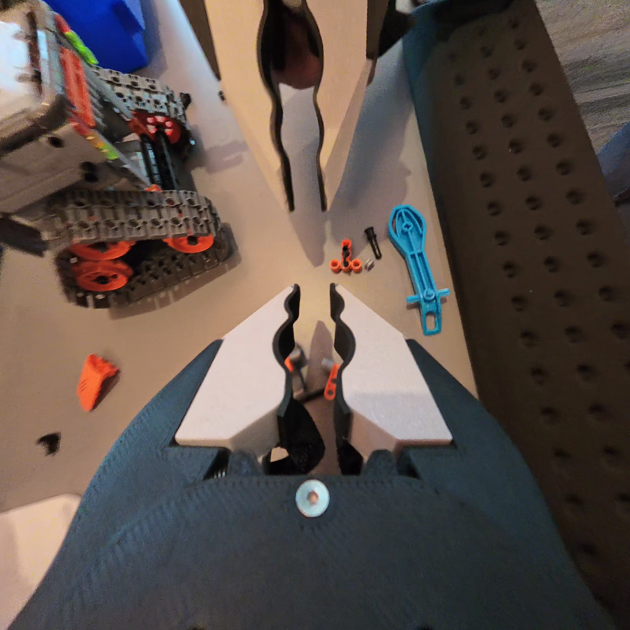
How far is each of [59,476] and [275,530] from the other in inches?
10.63

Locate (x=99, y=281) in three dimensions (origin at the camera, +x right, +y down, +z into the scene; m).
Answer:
(-0.170, -0.027, 0.209)

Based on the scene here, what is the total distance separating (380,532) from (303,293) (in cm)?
17.1

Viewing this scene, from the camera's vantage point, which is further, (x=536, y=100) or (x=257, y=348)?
(x=536, y=100)

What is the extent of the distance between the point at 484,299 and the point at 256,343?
0.489 ft

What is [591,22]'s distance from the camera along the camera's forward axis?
3.448ft

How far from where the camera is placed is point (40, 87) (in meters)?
0.126

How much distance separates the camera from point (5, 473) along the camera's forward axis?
0.712 ft

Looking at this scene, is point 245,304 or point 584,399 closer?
point 584,399

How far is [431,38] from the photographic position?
208mm

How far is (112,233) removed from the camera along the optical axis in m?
0.159

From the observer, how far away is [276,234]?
0.720 feet

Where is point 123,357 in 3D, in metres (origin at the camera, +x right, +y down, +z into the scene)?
(-0.160, 0.035, 0.220)

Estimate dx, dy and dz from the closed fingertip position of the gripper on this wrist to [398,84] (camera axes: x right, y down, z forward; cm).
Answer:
(7.1, -18.3, 7.6)

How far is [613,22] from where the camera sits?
1.038m

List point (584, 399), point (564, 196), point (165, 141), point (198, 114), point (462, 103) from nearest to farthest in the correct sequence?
point (584, 399) → point (564, 196) → point (462, 103) → point (165, 141) → point (198, 114)

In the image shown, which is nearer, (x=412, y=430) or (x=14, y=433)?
(x=412, y=430)

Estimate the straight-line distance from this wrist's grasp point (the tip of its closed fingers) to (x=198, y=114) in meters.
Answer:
0.239

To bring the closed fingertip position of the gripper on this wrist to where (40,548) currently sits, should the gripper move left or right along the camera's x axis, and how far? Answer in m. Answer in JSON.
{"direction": "left", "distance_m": 0.204}

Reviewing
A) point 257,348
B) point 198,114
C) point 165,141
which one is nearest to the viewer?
point 257,348

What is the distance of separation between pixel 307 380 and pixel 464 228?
5.93 inches

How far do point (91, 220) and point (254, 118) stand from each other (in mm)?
115

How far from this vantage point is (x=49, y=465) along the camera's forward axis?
0.695 ft

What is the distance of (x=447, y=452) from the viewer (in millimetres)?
60

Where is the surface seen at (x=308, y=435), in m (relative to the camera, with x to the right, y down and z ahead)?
(-0.003, 0.053, 0.116)

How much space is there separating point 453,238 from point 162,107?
24.6cm

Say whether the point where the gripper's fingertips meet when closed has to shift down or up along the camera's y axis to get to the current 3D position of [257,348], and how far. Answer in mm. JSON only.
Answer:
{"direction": "down", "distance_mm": 27}
